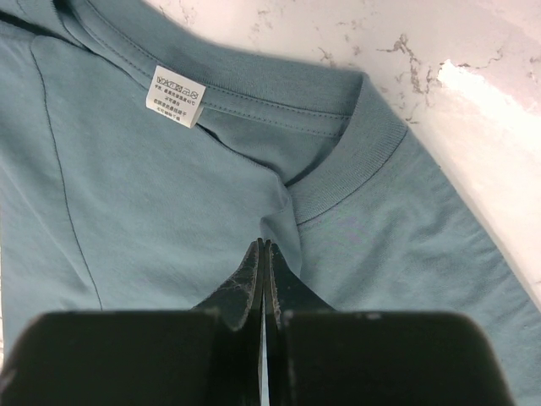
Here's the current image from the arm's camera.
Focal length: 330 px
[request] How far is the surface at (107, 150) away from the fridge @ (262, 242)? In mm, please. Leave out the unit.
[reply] fridge not found
[request] Tell me how far into the scene the ribbed collar @ (355, 161) sits, measured from the camera. In mm, please. Leave out the unit.
[reply] 151
[request] Can you see the shirt?
[reply] yes
